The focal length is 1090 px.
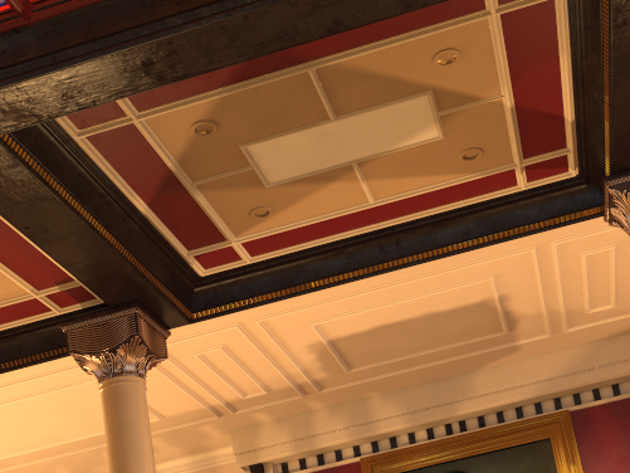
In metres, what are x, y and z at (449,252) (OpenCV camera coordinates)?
(1.07, 0.12, 8.83)

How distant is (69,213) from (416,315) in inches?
174

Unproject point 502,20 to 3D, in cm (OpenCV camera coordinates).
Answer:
(110, -124, 686)

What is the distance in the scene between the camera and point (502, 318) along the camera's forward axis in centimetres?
1123

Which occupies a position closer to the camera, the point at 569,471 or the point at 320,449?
the point at 569,471

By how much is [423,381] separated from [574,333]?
1.82 meters

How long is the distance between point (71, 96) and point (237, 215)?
2245mm

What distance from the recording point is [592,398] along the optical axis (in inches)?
493

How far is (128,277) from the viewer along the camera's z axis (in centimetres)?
830

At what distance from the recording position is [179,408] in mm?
12117

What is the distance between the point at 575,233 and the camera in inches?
386

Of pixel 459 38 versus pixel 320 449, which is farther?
pixel 320 449

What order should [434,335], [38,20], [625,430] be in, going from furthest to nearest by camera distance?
[625,430], [434,335], [38,20]

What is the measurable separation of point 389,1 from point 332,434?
753 centimetres

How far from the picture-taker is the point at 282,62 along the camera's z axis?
22.6ft

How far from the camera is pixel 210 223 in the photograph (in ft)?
27.6

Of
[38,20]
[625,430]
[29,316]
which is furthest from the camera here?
[625,430]

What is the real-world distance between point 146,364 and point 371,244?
2.03m

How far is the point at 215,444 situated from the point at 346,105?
23.3 feet

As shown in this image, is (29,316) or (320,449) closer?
(29,316)

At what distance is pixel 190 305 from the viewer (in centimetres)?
915

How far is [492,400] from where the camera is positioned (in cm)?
1241

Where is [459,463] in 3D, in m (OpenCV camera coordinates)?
(1.72, 2.62, 12.55)
